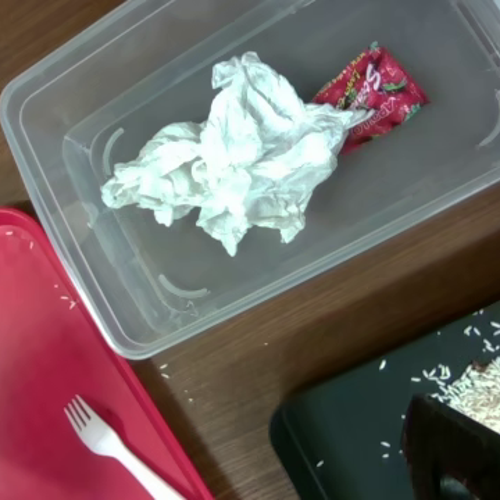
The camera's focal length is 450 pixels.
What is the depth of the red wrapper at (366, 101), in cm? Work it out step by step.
Physical size ≈ 5.1 cm
Opposite edges: (343, 71), (388, 129)
Apparent size = √((388 - 343)² + (129 - 71)²) = 73 px
Distance = focal length · physical size / apparent size = 450 · 5.1 / 73 = 31.4 cm
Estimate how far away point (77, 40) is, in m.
0.264
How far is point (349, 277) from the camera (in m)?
0.327
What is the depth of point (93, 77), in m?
0.301
